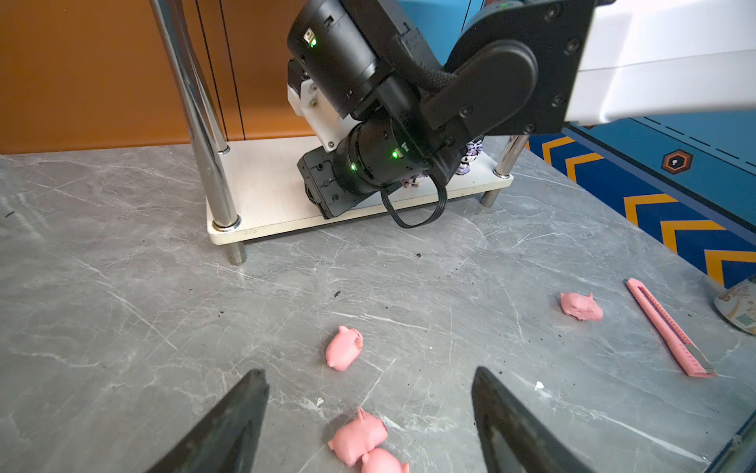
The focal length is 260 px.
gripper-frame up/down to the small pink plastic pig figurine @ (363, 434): Down 0.158 meters
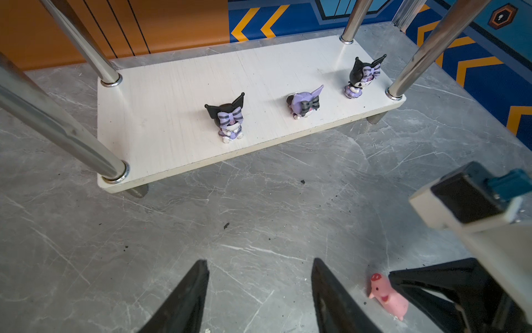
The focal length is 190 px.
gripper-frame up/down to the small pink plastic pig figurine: Down 0.171 meters
